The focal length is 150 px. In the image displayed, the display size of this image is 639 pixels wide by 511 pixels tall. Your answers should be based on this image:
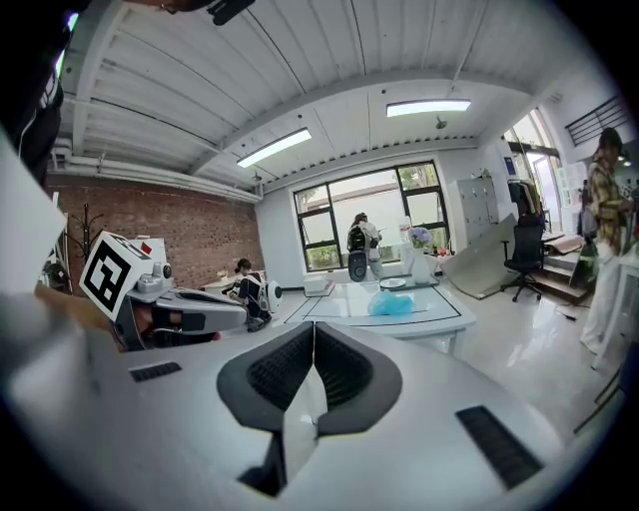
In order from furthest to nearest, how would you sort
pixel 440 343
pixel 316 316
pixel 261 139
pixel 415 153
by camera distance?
pixel 415 153 > pixel 261 139 > pixel 316 316 > pixel 440 343

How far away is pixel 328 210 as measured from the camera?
3.676m

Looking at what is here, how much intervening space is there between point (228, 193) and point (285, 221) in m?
1.527

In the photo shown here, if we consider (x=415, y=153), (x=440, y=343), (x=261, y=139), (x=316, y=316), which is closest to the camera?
(x=440, y=343)

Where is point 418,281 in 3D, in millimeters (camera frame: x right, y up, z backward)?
(580, -174, -751)

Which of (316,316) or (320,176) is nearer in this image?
(316,316)

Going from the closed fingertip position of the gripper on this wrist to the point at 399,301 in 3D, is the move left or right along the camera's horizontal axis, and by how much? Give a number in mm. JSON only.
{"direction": "right", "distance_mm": 346}

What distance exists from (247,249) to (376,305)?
3.640m

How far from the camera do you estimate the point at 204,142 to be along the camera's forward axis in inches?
63.49

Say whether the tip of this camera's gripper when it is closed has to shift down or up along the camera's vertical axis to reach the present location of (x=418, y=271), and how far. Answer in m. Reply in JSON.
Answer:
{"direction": "down", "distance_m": 0.063}

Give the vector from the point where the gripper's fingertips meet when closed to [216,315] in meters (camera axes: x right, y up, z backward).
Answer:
(-0.103, -0.018, -0.036)

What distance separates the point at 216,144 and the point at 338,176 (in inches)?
102.59

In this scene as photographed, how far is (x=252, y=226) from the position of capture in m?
3.868

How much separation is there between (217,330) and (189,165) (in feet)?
10.922

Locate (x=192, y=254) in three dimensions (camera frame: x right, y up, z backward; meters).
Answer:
(-2.228, -0.049, -2.276)

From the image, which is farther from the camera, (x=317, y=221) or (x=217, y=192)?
(x=317, y=221)

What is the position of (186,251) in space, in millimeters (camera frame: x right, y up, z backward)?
(-2276, 5, -2173)

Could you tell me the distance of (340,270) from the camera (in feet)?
11.533

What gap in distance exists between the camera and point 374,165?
2.956 m

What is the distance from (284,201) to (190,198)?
2172 millimetres

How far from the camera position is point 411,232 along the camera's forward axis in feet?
2.351

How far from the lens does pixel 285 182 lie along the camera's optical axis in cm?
354.8

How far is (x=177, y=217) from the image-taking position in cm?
202.9

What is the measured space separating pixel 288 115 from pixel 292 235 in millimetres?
2693

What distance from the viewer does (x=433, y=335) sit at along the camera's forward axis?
402 millimetres

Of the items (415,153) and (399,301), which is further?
(415,153)

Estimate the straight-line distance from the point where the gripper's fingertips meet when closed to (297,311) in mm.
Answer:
704
